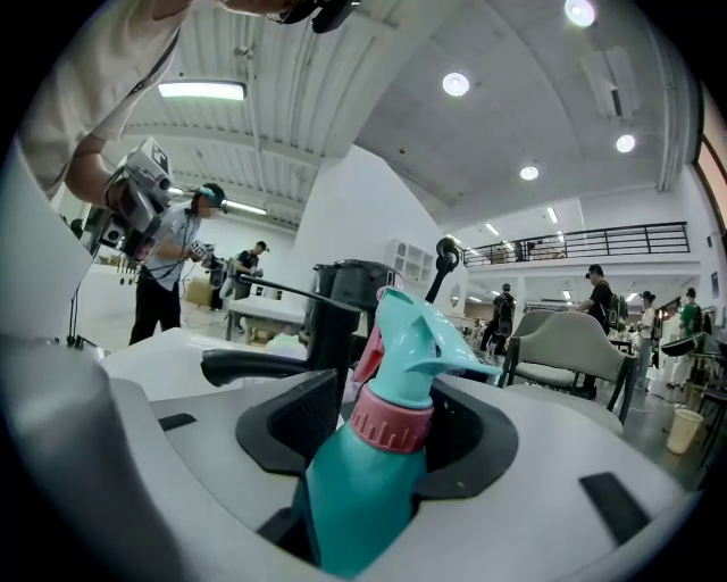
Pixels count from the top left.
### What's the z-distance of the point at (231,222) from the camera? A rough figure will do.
375 cm

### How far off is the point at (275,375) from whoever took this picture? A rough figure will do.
12 cm

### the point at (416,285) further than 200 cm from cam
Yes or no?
Yes

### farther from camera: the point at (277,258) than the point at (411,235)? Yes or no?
Yes

